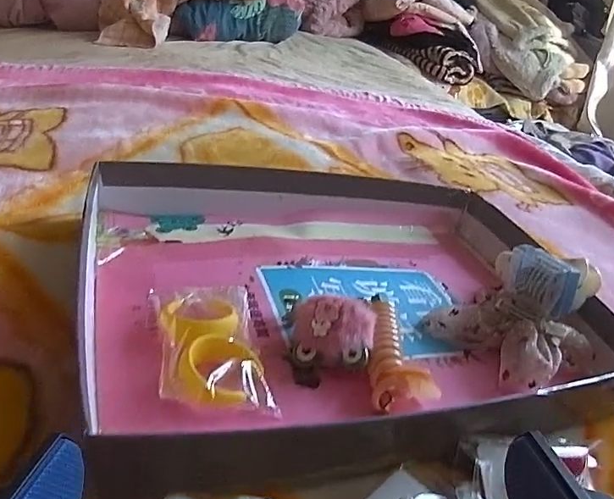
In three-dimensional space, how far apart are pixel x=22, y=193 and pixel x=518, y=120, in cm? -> I get 165.9 centimeters.
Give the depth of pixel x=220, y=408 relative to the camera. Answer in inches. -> That's 8.0 inches.
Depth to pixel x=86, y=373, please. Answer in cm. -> Looks like 16.2 centimeters.
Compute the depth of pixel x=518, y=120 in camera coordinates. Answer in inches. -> I'd estimate 65.0 inches.
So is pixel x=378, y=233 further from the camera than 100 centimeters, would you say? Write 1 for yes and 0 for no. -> 0
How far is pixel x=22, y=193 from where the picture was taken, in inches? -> The camera is 13.2 inches from pixel x=22, y=193.
